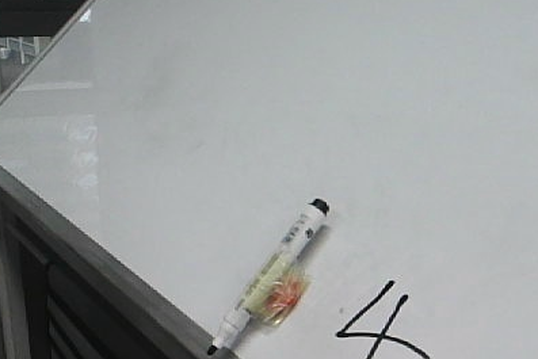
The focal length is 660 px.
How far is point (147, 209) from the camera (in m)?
0.612
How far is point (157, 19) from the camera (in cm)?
80.3
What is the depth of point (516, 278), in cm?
37.9
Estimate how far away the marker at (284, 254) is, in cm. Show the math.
Physical size ≈ 13.1 cm
Endpoints: (211, 354), (325, 201)
Apparent size = √((325 - 211)² + (354 - 201)²) = 191 px
Distance from the camera = focal length × physical size / apparent size = 660 × 13.1 / 191 = 45.3 cm
